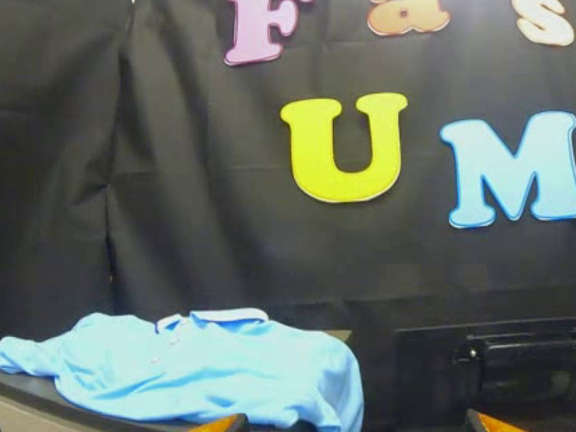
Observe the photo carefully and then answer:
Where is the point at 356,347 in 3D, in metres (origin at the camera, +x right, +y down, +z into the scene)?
(0.161, 0.369, 1.023)

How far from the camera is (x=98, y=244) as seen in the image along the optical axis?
3.395 ft

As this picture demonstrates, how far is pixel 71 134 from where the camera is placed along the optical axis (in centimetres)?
101.4

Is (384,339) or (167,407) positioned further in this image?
(384,339)

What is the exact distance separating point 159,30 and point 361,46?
0.604 meters

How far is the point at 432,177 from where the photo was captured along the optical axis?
1.015 metres

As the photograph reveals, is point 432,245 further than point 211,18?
No

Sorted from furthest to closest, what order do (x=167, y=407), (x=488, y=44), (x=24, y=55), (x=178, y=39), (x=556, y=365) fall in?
(x=178, y=39), (x=488, y=44), (x=24, y=55), (x=556, y=365), (x=167, y=407)

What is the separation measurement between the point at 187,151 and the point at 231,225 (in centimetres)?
24.9

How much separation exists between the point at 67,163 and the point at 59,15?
0.488 m

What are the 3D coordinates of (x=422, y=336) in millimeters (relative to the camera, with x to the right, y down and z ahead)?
(164, 170, 502)

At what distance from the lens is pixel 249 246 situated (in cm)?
109.2

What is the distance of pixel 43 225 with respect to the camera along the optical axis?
0.910 metres

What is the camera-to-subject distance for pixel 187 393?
319 millimetres

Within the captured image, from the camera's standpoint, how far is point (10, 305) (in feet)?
2.613

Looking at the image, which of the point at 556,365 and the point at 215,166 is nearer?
the point at 556,365

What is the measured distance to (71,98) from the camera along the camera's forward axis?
39.95 inches

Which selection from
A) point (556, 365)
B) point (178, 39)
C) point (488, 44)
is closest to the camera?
point (556, 365)

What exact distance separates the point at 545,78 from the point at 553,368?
870 millimetres

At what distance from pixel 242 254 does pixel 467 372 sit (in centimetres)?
70.4

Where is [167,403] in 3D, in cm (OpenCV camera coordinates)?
(-10.2, 16.6, 31.1)

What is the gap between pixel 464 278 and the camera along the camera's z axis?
3.143 ft

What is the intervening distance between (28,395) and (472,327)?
51.3 centimetres
